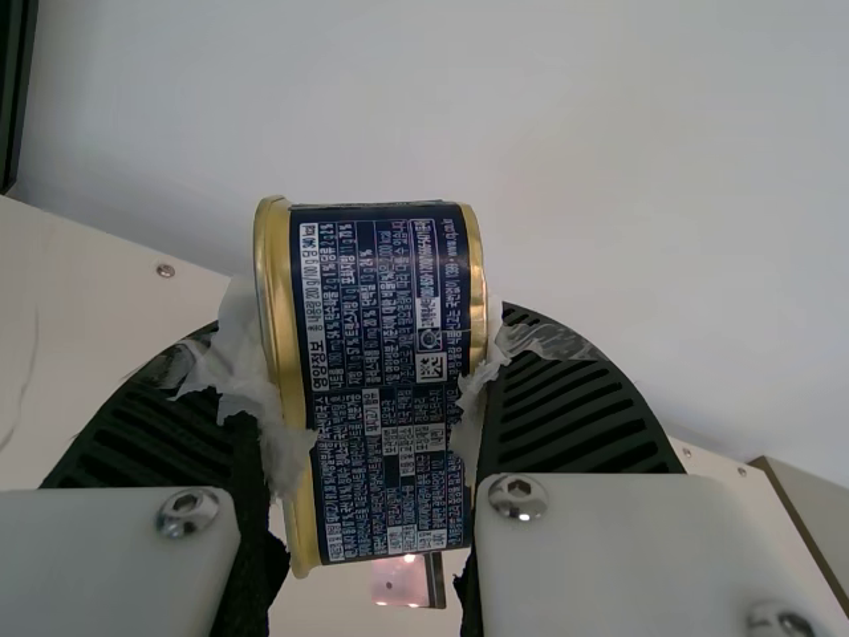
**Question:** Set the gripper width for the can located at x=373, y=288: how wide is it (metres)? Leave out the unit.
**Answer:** 0.040

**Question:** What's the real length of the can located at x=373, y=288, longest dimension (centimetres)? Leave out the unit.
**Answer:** 8.0

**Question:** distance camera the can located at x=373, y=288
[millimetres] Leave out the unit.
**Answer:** 105

